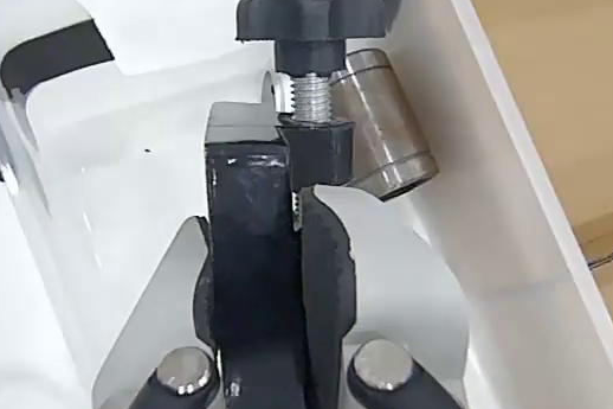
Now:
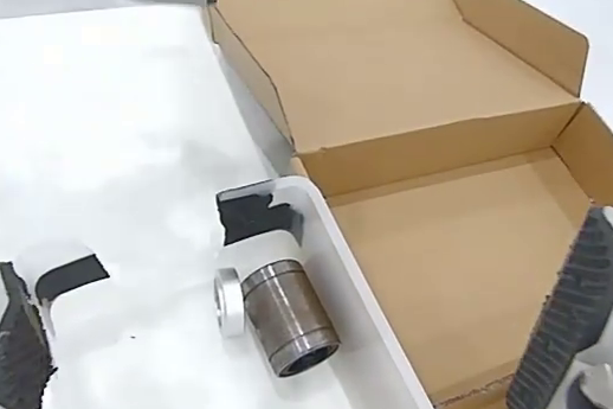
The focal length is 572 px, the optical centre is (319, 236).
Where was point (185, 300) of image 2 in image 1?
[220, 98]
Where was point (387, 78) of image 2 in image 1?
out of view
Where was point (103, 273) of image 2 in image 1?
[105, 53]
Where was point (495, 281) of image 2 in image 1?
out of view
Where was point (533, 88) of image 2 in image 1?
out of view
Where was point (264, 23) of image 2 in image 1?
out of view
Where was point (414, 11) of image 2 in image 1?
out of view
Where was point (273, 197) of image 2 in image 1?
out of view
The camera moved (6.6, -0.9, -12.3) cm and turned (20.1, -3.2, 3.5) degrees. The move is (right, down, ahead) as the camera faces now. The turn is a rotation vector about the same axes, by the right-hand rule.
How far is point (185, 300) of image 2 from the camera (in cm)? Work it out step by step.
Match in image 1: (220, 98)
Lens distortion: small
Corrected for the turn = (220, 98) rotated by (-20.1, 3.2, -3.5) degrees = (253, 307)
Shift in x = 253 - 185 = 68 px
Pixels from centre = 253 - 319 = -66 px
Depth = (focal length * move right - pixels from centre * move ahead) / shift = (572 * 6.6 - (-66) * (-12.3)) / 68 = (3775.2 - 811.8) / 68 = 2963.4 / 68 = 43.6 cm
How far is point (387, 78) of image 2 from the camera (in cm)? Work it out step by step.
Match in image 1: out of view, so can't triangulate
Depth: about 55.3 cm
